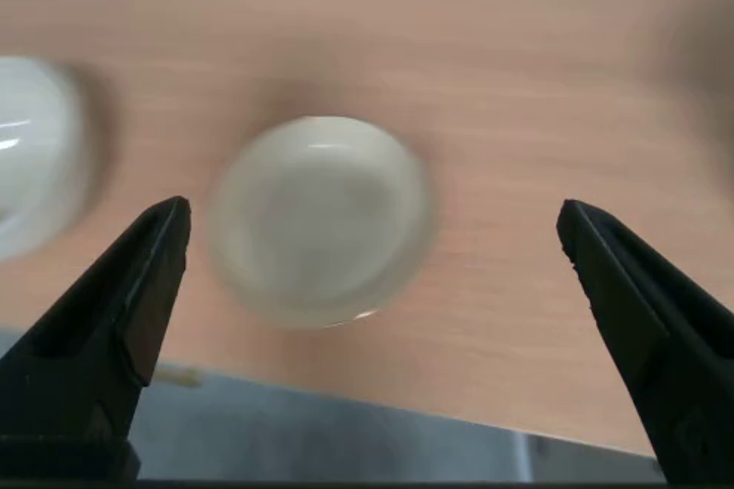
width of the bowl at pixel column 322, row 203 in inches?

roughly 6.0 in

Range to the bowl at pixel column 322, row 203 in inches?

roughly 13.9 in

